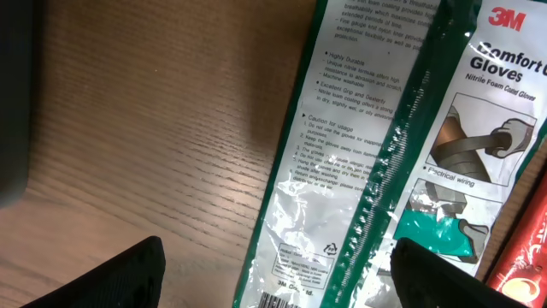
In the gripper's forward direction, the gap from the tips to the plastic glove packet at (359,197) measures 5.9 cm.
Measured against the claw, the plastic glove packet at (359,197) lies right.
